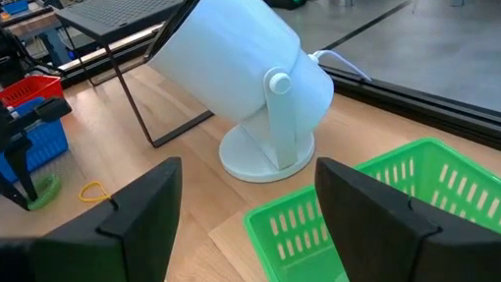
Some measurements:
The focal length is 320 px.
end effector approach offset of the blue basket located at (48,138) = 29.5 cm
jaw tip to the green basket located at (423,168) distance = 18.9 cm
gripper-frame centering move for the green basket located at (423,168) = 13.8 cm right; 6.2 cm down
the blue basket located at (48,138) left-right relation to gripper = left
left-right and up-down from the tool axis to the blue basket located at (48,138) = 24.7 cm left; 12.0 cm down
